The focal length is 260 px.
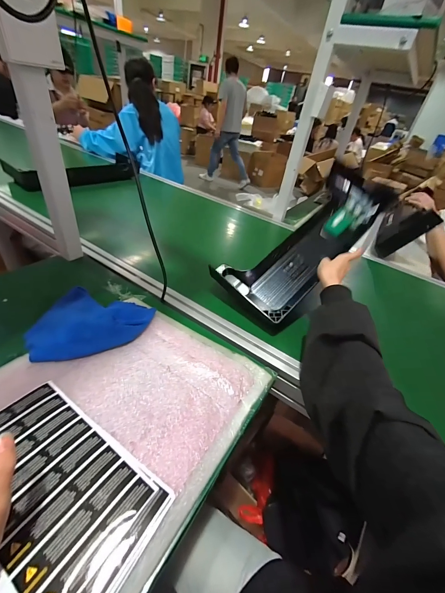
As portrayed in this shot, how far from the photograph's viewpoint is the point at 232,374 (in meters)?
0.430

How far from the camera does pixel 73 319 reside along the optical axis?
45.5cm

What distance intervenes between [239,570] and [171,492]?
0.850 feet

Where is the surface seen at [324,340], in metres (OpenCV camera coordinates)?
(0.170, 0.074, 0.427)

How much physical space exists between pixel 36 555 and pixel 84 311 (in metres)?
0.329

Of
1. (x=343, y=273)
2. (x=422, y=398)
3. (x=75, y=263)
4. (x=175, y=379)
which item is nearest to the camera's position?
(x=175, y=379)

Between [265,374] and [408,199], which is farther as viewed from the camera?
[408,199]

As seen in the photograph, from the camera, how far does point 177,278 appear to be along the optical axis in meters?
1.917

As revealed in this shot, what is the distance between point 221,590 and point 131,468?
282 mm

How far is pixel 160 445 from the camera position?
0.331 m

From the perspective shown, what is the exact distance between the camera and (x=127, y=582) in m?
0.239

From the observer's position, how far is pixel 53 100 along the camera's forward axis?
6.016 feet

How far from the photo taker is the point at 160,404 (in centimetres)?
37.5

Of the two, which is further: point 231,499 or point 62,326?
point 231,499

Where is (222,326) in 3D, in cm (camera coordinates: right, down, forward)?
(0.0, 6.3, 54.1)

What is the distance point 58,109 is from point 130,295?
2.052m

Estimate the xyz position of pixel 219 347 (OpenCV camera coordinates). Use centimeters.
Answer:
(-0.5, 9.5, 47.8)

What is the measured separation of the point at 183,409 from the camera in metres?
0.375

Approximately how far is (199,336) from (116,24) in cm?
225.6

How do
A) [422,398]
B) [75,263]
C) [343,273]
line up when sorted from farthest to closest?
[422,398] → [75,263] → [343,273]

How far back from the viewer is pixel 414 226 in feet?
2.657

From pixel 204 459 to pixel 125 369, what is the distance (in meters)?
0.181

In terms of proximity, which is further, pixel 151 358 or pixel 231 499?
pixel 231 499
